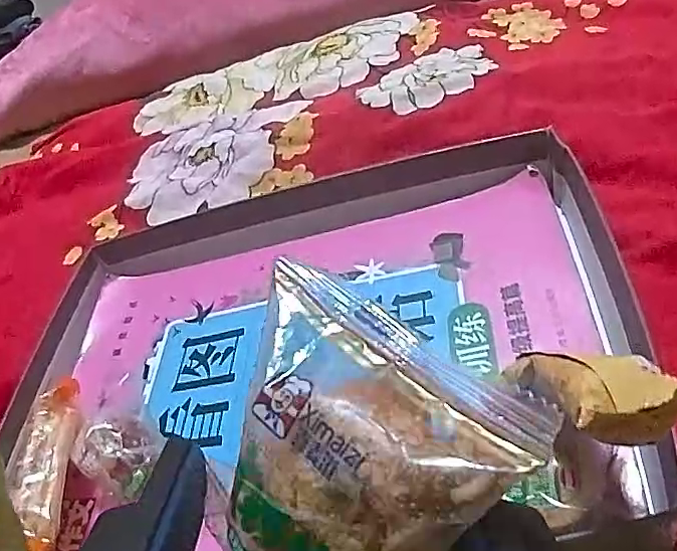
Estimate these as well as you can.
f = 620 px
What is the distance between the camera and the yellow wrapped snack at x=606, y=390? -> Approx. 142 millimetres
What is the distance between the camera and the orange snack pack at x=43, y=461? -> Approx. 250 millimetres
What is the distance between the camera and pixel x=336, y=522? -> Approx. 92 millimetres
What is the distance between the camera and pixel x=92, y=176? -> Approx. 553 millimetres
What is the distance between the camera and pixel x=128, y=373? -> Approx. 330 millimetres
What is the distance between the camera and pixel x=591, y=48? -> Approx. 409 millimetres
